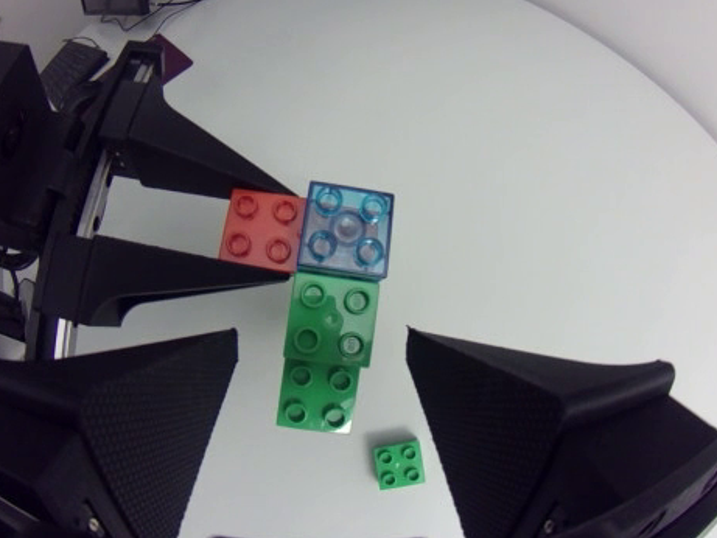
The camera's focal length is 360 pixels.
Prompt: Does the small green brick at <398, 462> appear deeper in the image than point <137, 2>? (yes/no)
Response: No.

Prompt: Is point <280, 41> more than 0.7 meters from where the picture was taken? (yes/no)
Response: No.

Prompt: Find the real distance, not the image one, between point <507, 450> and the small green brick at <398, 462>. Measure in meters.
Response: I'd say 0.177 meters.

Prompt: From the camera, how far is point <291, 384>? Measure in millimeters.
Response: I'd estimate 134 millimeters.

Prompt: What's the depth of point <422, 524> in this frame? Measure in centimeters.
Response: Approximately 20.9 centimeters.

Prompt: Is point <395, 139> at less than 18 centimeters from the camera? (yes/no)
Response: No.

